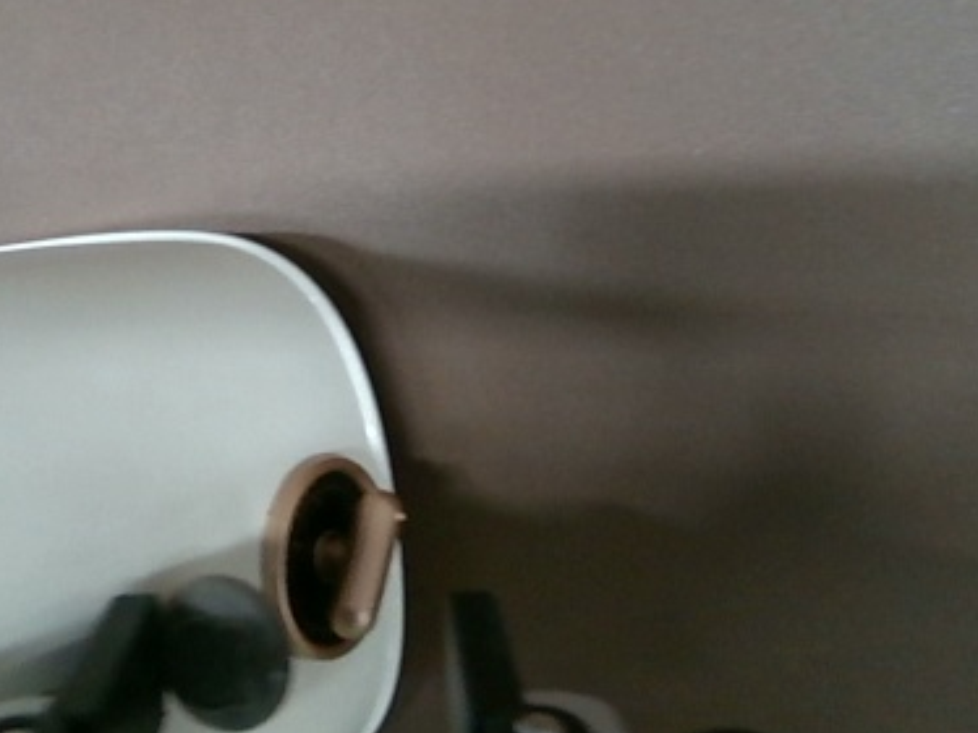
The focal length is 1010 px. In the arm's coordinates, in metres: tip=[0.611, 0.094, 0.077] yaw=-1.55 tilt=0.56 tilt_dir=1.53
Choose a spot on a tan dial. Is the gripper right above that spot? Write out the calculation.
Tan dial: pixel (336, 551)
Where the gripper would land: (309, 634)
Offset right in the picture ≈ -0.020 m (measured in the arm's xy plane; from this camera angle, the point appears right of the landing spot)
Offset up in the picture ≈ -0.003 m
Picture right, in the arm's axes = (cos(yaw), sin(yaw)) = (cos(-1.55), sin(-1.55)) = (0.021, -1.000)
Picture up, in the arm's axes = (-sin(yaw), cos(yaw)) = (1.000, 0.021)
Move = offset right × picture right + offset up × picture up = -0.020 × (0.021, -1.000) + (-0.003) × (1.000, 0.021) = (-0.003, 0.020) m
Target = tip + move = (0.611, 0.094) + (-0.003, 0.020) = (0.608, 0.114) m
Distance to move = √((-0.003)² + 0.020²) = 0.02022 m
Lined up (within 0.02 m)? 0.02022 ≥ 0.02, so no
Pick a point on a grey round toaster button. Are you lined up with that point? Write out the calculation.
Grey round toaster button: pixel (226, 653)
Where the gripper would land: (309, 634)
Offset right in the picture ≈ -0.009 m
Offset up in the picture ≈ -0.002 m
Picture right, in the arm's axes = (cos(yaw), sin(yaw)) = (cos(-1.55), sin(-1.55)) = (0.021, -1.000)
Picture up, in the arm's axes = (-sin(yaw), cos(yaw)) = (1.000, 0.021)
Move = offset right × picture right + offset up × picture up = -0.009 × (0.021, -1.000) + (-0.002) × (1.000, 0.021) = (-0.002, 0.009) m
Target = tip + move = (0.611, 0.094) + (-0.002, 0.009) = (0.609, 0.103) m
Distance to move = √((-0.002)² + 0.009²) = 0.009 m
Lined up (within 0.02 m)? 0.009 < 0.02, so yes
